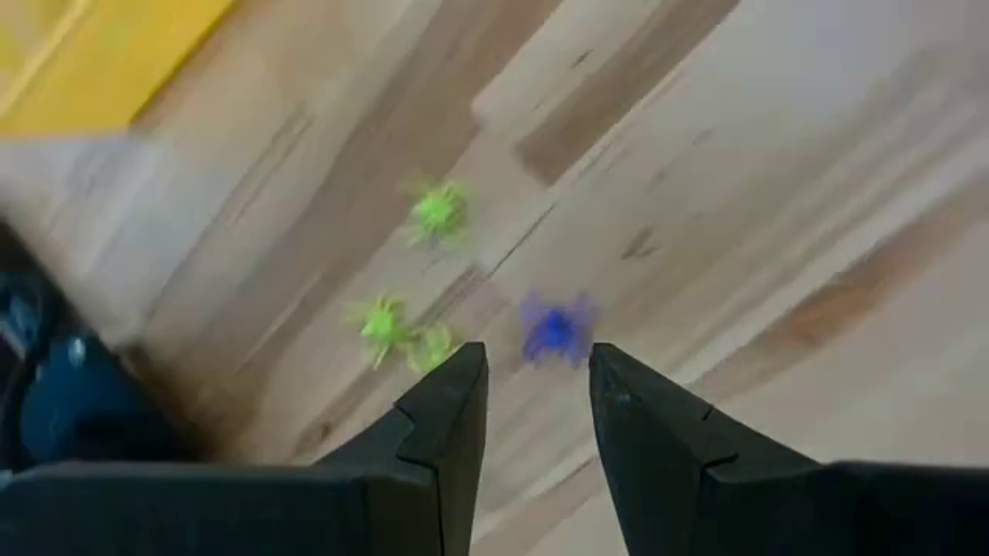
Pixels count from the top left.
Operator: With respect to the picture, does the green spider at pixel column 441, row 207 head down or up to reach the purple spider at pixel column 558, row 325?
(A) down (B) up
Robot: (A) down
Operator: If someone slid the green spider at pixel column 441, row 207 over to the yellow basket at pixel column 95, row 53, would it travel up or down in the frame?
(A) down (B) up
Robot: (B) up
Operator: From the camera's view, compared with the yellow basket at pixel column 95, row 53, is the green spider at pixel column 441, row 207 right or left?
(A) right (B) left
Robot: (A) right
Operator: If the yellow basket at pixel column 95, row 53 were picked up and set down at the purple spider at pixel column 558, row 325, which way would it have moved across the image: left or right?
(A) left (B) right
Robot: (B) right
Operator: Picture the gripper moving 0.05 m forward the way it points: would its fingertips end up short of the yellow basket at pixel column 95, row 53?
(A) Yes (B) No
Robot: (A) Yes
